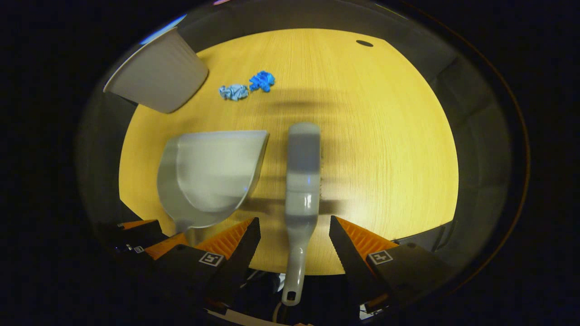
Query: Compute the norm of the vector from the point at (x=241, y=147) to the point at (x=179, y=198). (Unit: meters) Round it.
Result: Somewhere around 0.14 meters.
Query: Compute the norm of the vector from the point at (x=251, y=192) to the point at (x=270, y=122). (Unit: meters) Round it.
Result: Somewhere around 0.11 meters.
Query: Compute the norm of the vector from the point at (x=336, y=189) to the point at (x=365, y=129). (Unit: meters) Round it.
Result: Somewhere around 0.10 meters.
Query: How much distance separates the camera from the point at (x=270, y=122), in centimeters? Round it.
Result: 19 centimeters from the camera.
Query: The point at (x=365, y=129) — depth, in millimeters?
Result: Close to 171 millimeters.
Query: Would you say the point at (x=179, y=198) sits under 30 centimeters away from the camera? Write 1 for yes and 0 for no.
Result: 1
